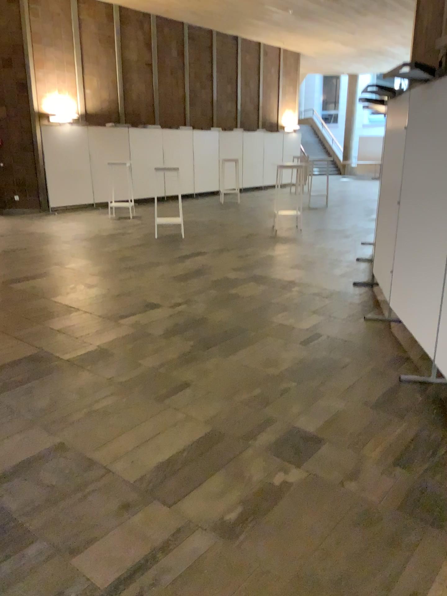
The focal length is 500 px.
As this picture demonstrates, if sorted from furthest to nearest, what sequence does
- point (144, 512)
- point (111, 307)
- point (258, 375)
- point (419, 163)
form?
point (111, 307) → point (419, 163) → point (258, 375) → point (144, 512)

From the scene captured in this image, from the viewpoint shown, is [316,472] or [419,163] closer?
[316,472]

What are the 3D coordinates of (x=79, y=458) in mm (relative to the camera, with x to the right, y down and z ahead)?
(-718, 837, 2479)

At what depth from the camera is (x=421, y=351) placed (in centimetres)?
356

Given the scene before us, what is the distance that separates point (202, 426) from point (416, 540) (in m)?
1.22

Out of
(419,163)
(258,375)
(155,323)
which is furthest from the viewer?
(155,323)

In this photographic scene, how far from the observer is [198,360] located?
11.8ft

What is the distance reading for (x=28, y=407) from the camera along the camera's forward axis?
2984 mm

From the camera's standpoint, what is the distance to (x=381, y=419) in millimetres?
2846

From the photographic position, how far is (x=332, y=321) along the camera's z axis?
14.5ft

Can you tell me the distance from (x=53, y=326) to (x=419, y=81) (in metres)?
3.45

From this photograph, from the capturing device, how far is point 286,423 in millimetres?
2820

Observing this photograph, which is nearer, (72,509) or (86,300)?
(72,509)

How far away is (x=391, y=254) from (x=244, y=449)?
93.3 inches

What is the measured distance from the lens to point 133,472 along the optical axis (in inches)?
93.7

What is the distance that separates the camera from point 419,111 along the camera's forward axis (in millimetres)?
3639

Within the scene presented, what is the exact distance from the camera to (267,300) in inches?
194

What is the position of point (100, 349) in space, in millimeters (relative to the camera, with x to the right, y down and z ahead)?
(-935, 441, 3783)

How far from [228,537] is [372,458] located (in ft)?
2.96

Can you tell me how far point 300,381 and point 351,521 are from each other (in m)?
1.28

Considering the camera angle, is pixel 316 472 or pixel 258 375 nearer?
pixel 316 472

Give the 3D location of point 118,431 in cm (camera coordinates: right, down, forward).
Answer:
(-57, 77, 272)

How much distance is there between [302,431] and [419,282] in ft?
5.33
